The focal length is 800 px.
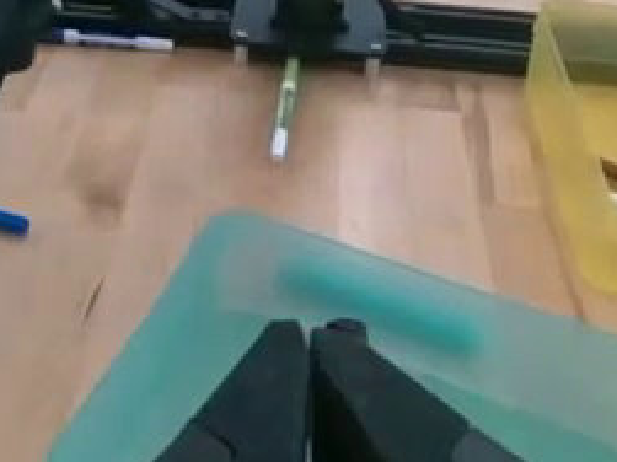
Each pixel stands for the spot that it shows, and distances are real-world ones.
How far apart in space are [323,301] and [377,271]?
0.139ft

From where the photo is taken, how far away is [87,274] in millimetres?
471

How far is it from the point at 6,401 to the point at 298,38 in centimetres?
37.7

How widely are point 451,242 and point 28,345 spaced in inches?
10.70

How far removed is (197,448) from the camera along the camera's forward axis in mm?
70

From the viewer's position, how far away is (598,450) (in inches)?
16.69

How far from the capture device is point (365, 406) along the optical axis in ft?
0.268

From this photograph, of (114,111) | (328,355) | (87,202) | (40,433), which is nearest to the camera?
(328,355)

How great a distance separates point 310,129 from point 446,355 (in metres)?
0.223

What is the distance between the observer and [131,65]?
641 mm

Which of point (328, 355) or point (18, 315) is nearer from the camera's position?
point (328, 355)

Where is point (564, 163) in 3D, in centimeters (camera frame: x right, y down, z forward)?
(16.9, -4.5, 55.2)

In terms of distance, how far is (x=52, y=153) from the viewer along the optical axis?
54.8 centimetres

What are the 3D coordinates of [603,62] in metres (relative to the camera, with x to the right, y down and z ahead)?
(0.237, -0.136, 0.674)

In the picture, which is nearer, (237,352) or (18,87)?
(237,352)

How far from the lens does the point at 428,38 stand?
2.243ft

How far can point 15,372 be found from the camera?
41.3 centimetres

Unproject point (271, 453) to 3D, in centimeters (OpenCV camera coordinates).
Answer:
(-0.3, 2.0, 7.0)

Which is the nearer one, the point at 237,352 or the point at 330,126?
the point at 237,352

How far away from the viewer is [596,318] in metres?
0.494

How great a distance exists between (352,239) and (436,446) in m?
0.447

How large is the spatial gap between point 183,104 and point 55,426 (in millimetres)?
293

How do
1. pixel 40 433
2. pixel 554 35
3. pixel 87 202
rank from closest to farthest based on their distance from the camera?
pixel 40 433 → pixel 87 202 → pixel 554 35
